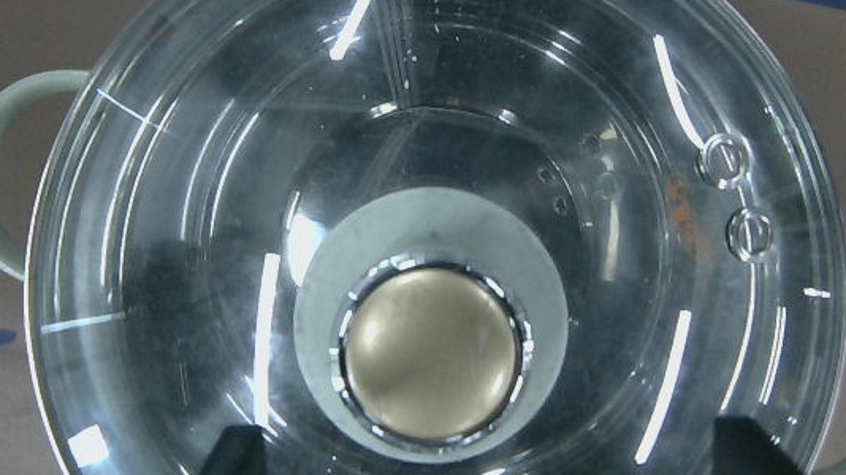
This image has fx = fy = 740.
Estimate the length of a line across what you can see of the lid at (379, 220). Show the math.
Physical span ≈ 23.1 cm
Opposite edges: (35, 220), (837, 220)
Apparent span = 837 − 35 = 802 px
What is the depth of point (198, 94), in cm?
22.3
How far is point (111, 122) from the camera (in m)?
0.22
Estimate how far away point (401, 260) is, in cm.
16.4
